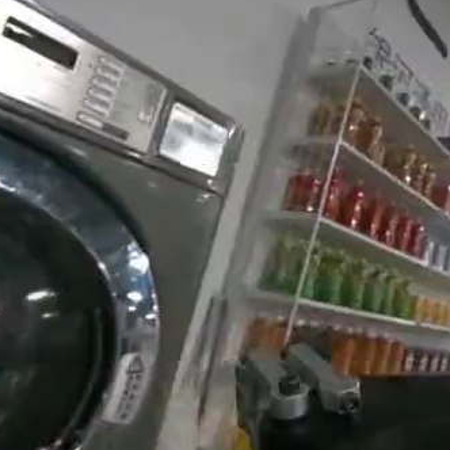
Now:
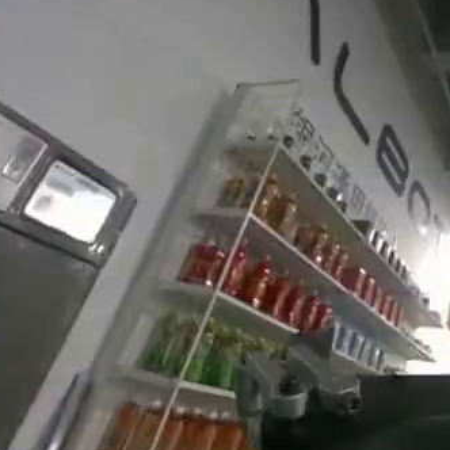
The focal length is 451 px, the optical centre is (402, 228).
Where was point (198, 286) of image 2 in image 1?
[301, 213]
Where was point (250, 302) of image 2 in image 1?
[349, 225]
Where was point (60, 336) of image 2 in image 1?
[203, 258]
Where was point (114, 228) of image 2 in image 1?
[229, 161]
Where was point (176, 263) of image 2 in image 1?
[279, 193]
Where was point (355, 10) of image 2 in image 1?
out of view
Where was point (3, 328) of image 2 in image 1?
[162, 254]
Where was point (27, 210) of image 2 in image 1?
[162, 150]
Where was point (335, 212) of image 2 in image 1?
[420, 131]
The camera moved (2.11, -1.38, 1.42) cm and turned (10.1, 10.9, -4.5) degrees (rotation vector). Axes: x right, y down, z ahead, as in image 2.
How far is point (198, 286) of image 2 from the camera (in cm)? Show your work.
Same point in image 1: (301, 213)
Lens distortion: small
Without the rotation = (301, 213) rotated by (-10.1, -10.9, 4.5) degrees = (203, 283)
Parallax in x = 203 − 198 = 5 px, too small to triangulate
Estimated depth ≈ 175.5 cm
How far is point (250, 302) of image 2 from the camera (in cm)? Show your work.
Same point in image 1: (349, 225)
Lens distortion: small
Without the rotation = (349, 225) rotated by (-10.1, -10.9, 4.5) degrees = (255, 299)
Parallax in x = 255 − 250 = 5 px, too small to triangulate
Estimated depth ≈ 197.6 cm
